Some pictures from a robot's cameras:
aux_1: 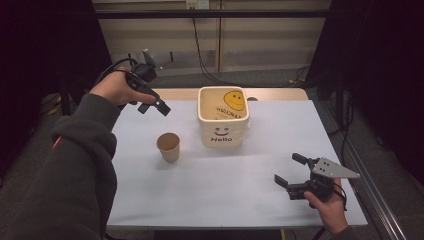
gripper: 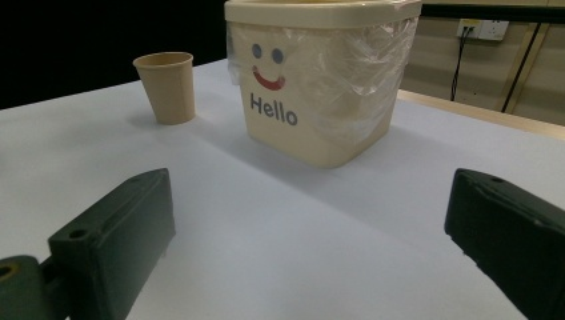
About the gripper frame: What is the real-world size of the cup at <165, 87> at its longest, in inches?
About 4.0 inches

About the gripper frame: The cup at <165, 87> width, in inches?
About 2.2 inches

